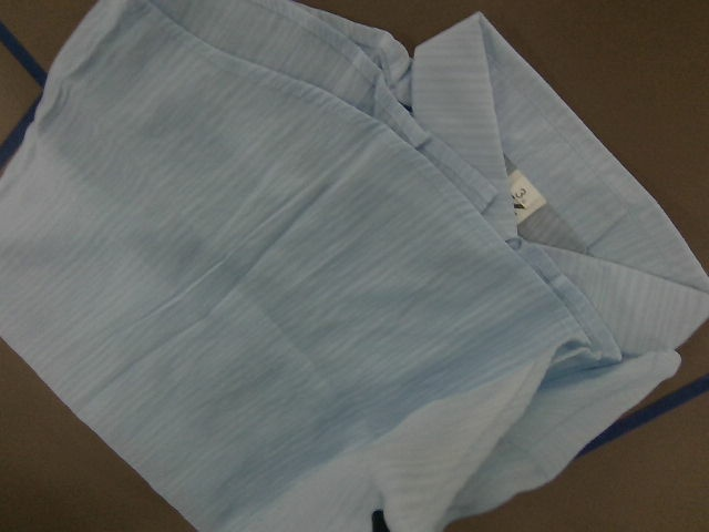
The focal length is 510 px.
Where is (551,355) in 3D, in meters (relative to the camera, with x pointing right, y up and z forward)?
(0.116, -0.054, 0.305)

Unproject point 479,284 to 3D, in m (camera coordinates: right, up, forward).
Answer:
(0.073, -0.012, 0.304)

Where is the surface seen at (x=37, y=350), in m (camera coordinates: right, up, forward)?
(-0.235, -0.063, 0.376)

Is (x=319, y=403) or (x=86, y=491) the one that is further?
(x=86, y=491)

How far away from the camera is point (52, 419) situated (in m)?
0.400

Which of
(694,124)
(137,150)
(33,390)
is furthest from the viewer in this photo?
(33,390)

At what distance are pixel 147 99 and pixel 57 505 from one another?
34.7 centimetres

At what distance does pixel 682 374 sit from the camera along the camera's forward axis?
30.0 cm

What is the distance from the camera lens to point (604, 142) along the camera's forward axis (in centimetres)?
27.6

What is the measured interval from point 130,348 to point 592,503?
1.082ft

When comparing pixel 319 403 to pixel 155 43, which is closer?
pixel 155 43

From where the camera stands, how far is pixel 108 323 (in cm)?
35.8

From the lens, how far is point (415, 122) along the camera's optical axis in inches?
11.33

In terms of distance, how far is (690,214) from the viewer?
278 millimetres

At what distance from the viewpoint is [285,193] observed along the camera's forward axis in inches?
12.33

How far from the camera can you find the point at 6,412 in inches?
16.07

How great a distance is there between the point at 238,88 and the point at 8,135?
0.561ft

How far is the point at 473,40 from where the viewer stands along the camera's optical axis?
0.883 feet

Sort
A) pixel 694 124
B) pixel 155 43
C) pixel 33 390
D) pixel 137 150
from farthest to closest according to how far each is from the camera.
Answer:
pixel 33 390 → pixel 137 150 → pixel 155 43 → pixel 694 124

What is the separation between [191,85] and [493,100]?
0.175 metres

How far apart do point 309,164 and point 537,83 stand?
134mm

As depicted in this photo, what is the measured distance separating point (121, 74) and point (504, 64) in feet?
0.748

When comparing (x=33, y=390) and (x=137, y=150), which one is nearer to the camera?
(x=137, y=150)
